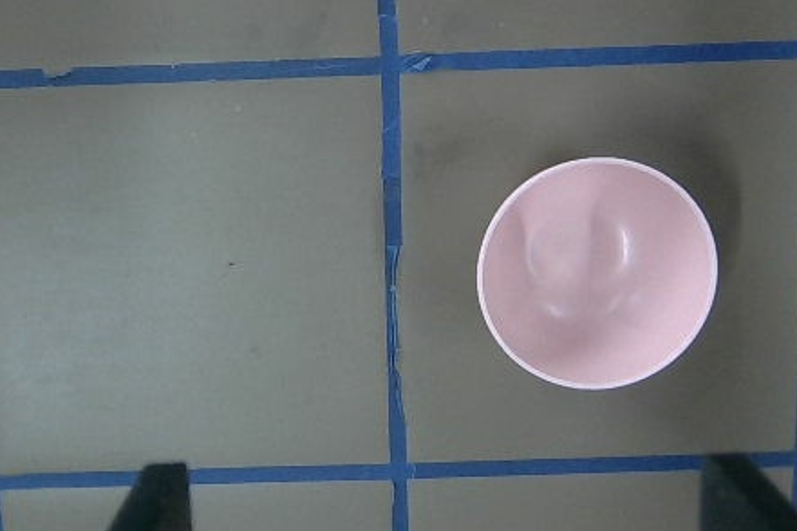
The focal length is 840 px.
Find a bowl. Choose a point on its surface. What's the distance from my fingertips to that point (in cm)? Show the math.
Where the fingertips would meet: at (440, 478), depth ≈ 16.0 cm
Bowl: at (595, 271), depth ≈ 47.0 cm
Ahead = object depth - fingertip depth = 47.0 - 16.0 = 31.0 cm
Right of the fingertips ≈ 11.0 cm
Down from the fingertips ≈ -0.4 cm
Distance = sqrt(ahead^2 + right^2 + down^2) = sqrt(31.0^2 + 11.0^2 + (-0.4)^2) = 32.9 cm
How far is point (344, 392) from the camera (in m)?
0.48
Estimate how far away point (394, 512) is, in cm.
49.7
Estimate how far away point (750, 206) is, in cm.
46.7
